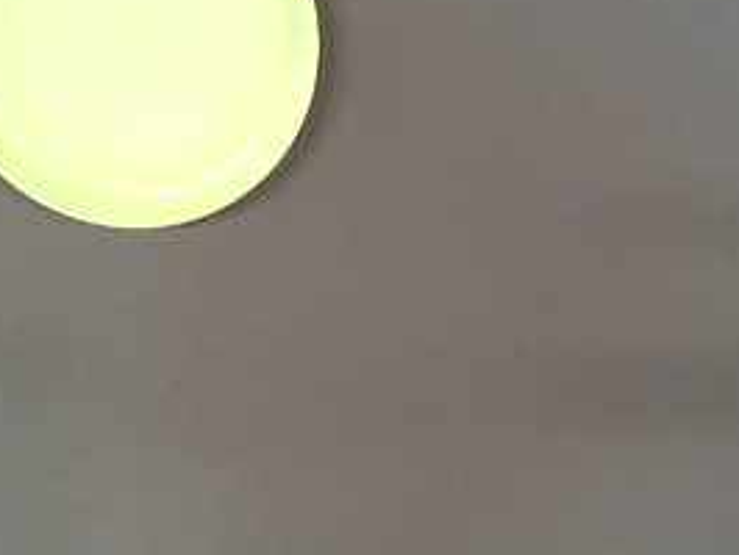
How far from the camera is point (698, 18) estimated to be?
52.3cm

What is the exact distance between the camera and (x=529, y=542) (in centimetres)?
62.2

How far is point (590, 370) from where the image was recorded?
586 mm

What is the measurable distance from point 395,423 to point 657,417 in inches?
5.70

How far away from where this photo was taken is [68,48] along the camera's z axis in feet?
1.739

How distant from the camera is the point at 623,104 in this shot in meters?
0.538

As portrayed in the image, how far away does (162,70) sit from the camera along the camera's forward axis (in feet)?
1.749

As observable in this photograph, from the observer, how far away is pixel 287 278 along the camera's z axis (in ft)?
1.874

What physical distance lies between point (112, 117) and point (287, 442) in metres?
0.201

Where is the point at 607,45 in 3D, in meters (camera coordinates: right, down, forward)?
(0.117, -0.115, 0.528)

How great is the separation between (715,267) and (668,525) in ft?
0.517

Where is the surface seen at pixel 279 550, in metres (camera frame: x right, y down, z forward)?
(-0.052, 0.159, 0.626)

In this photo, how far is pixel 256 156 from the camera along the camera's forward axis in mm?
540

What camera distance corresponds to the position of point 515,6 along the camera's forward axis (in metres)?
0.523

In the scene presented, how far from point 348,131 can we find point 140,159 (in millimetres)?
107

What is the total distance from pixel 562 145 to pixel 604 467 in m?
0.188

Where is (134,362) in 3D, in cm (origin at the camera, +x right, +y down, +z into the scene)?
(-12.8, 4.6, 58.8)

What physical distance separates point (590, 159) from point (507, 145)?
1.71 inches
